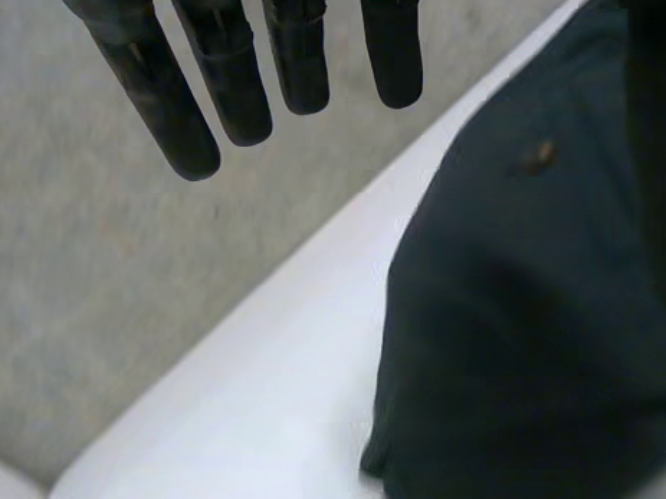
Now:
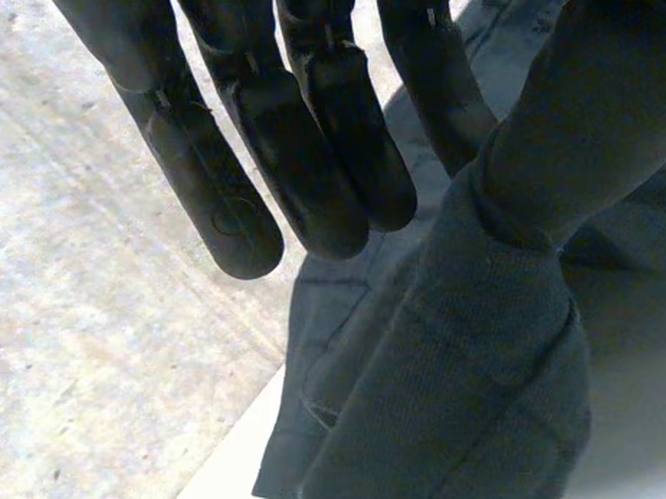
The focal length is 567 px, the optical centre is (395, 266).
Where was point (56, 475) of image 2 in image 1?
[216, 212]
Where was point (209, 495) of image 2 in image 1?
[321, 247]
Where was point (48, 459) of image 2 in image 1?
[211, 200]
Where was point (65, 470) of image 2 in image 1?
[222, 211]
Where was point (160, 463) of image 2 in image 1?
[288, 221]
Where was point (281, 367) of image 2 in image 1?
[388, 165]
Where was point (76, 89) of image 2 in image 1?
out of view
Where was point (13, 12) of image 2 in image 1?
out of view
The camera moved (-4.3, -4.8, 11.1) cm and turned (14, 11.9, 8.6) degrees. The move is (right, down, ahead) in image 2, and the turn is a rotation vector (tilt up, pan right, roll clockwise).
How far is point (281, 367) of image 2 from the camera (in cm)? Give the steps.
In image 1: (388, 165)
Lens distortion: small
Without the rotation = (388, 165) rotated by (-14, -11.9, -8.6) degrees = (264, 315)
Disparity in y = 315 - 367 = -52 px
Pixels from centre = 315 - 266 = 49 px
Depth = (focal length * move down - pixels from centre * move ahead) / disparity = (567 * (-4.8) - 49 * 11.1) / (-52) = (-2721.6 - 543.9) / (-52) = -3265.5 / (-52) = 62.8 cm
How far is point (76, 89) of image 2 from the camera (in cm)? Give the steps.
In image 1: out of view, so can't triangulate
Estimated depth: about 53.0 cm
